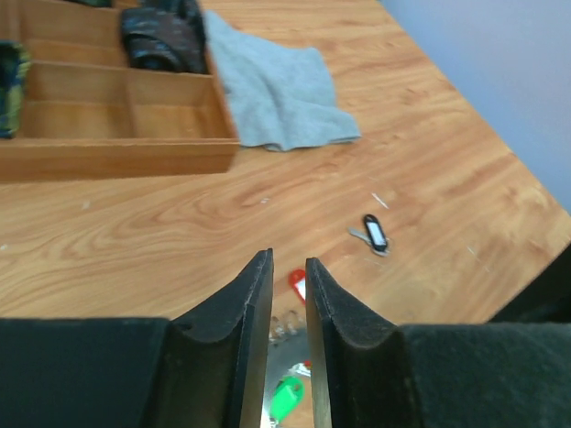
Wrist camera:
Say the depth of the surface at [219, 223]. (in centimeters) In camera coordinates, the surface at [219, 223] has a depth of 34.4 cm.
How distant is the surface at [171, 262] from the surface at [219, 223]? (in centimeters) The surface at [219, 223] and the surface at [171, 262] sit about 6.0 cm from each other.
Is the camera more than 30 cm away from the surface at [141, 95]? Answer yes or no. Yes.
